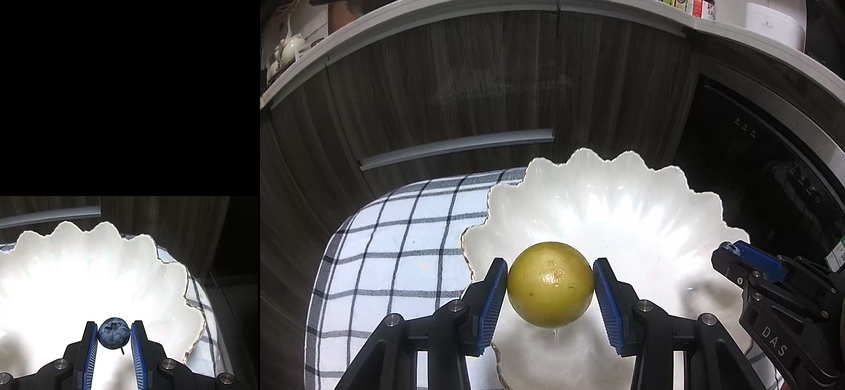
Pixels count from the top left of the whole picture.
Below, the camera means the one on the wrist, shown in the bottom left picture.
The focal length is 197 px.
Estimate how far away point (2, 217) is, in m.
0.571
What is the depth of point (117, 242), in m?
0.255
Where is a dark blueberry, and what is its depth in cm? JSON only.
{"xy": [114, 332], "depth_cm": 11.1}
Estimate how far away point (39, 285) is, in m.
0.271
